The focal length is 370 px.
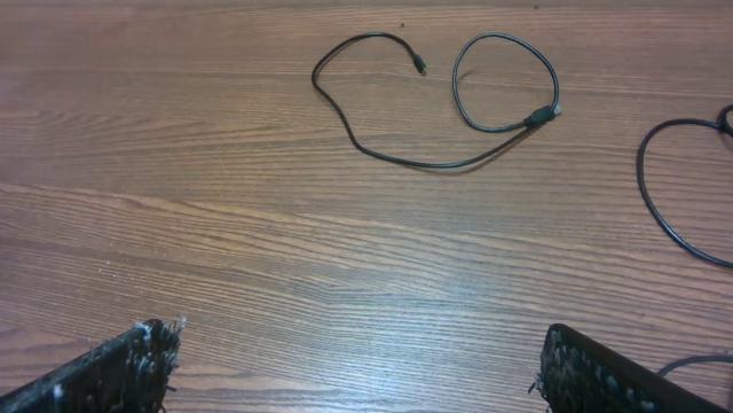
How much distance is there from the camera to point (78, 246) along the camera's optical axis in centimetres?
41.9

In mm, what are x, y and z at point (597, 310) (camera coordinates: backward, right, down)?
(-327, 208, 94)

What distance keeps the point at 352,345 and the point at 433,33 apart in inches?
17.17

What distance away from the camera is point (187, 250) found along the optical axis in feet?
1.317

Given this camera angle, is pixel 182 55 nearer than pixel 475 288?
No

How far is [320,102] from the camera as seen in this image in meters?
0.489

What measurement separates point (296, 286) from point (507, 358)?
0.669 ft

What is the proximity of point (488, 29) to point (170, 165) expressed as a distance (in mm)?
470

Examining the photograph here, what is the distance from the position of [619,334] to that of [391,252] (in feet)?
0.689

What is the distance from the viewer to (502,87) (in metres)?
0.468

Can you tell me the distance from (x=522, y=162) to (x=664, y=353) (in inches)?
8.40

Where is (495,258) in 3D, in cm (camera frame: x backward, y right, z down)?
(-36.1, 12.9, 5.3)

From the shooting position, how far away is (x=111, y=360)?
0.239 feet

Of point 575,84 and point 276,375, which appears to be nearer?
point 276,375

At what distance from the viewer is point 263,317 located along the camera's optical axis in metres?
0.357

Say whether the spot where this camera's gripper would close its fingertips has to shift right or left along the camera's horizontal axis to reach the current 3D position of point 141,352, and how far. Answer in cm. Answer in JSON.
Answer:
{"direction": "left", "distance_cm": 4.9}

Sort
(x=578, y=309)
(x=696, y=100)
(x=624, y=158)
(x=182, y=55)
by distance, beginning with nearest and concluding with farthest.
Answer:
1. (x=578, y=309)
2. (x=624, y=158)
3. (x=696, y=100)
4. (x=182, y=55)

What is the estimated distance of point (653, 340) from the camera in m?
0.311

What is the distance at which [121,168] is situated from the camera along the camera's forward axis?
0.470 m

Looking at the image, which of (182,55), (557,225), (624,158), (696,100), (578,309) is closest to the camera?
(578,309)

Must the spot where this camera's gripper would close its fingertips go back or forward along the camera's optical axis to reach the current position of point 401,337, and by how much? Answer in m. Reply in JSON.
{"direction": "forward", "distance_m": 0.239}

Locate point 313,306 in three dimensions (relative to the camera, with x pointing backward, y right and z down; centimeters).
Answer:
(-35.7, -4.8, 9.8)

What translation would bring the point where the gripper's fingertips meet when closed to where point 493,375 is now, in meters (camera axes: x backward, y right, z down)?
(-0.216, 0.110, 0.109)

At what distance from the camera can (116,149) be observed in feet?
1.600

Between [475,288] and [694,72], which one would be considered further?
[694,72]

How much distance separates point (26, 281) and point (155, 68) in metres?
0.338

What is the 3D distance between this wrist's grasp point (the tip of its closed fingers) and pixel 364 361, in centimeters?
25.5
